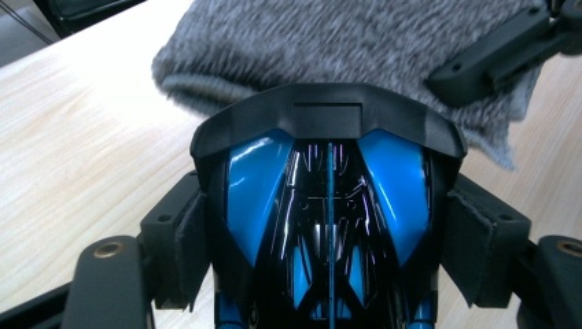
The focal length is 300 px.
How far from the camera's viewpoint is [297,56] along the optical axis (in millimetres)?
120

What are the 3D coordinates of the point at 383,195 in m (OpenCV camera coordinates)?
(0.023, 0.007, 0.073)

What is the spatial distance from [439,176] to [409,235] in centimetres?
1.7

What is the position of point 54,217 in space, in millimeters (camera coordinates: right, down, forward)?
(-177, 39, 220)

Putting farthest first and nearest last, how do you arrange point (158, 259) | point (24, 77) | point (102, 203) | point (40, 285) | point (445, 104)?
point (24, 77) > point (102, 203) > point (40, 285) > point (445, 104) > point (158, 259)

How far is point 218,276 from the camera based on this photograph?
77 millimetres

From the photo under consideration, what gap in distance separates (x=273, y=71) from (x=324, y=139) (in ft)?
0.194

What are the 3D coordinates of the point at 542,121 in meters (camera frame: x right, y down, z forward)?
(0.227, -0.039, 0.266)

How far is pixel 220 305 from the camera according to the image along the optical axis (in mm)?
77

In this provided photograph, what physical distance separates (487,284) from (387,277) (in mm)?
21

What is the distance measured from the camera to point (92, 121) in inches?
10.61

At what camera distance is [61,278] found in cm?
19.7

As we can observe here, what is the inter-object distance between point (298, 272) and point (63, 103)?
1.028ft

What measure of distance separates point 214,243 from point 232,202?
0.013 meters

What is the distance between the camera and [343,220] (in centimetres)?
7.3

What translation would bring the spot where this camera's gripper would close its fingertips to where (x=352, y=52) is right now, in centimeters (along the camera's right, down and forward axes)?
(1.4, -5.0, 0.0)

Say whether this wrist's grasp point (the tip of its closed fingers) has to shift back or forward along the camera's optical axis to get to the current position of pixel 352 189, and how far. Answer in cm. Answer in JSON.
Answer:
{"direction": "back", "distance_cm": 4.0}

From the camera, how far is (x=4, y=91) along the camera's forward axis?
0.290 m

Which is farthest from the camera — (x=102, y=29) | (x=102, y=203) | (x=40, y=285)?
(x=102, y=29)

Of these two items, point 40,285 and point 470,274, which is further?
point 40,285

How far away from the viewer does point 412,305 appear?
0.073 m

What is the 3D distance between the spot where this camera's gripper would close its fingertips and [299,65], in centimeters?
4.8

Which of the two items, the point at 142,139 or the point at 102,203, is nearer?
the point at 102,203

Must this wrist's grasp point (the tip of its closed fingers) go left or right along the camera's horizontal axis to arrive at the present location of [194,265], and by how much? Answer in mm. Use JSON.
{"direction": "left", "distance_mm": 33}

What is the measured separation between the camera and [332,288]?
0.072 meters

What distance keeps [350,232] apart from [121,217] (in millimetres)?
205

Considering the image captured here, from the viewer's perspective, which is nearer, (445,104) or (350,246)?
(350,246)
